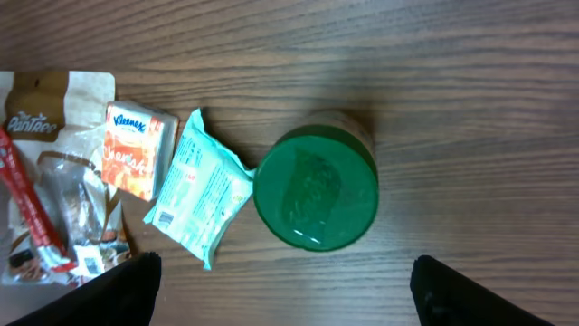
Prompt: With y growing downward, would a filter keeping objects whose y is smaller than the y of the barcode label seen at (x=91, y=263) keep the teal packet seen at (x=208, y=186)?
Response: yes

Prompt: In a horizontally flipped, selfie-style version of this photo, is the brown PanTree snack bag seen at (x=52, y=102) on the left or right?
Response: right

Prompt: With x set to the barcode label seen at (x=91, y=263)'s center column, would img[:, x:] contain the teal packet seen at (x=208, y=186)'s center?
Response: yes

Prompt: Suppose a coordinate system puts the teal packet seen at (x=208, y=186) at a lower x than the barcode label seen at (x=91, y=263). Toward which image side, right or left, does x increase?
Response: left

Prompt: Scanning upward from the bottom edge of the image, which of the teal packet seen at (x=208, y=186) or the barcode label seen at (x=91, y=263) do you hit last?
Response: the teal packet

